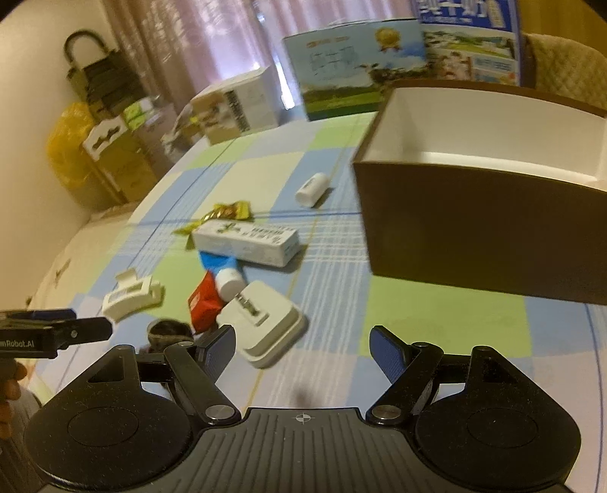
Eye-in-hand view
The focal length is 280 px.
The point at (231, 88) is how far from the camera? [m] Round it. That's 0.52 meters.
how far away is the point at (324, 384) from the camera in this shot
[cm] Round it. 21 centimeters.
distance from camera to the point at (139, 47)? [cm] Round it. Looks like 125 centimeters.
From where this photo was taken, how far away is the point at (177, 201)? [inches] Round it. Its depth is about 19 inches.
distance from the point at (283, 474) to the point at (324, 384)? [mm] About 176 millimeters apart.
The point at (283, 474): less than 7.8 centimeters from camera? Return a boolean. true
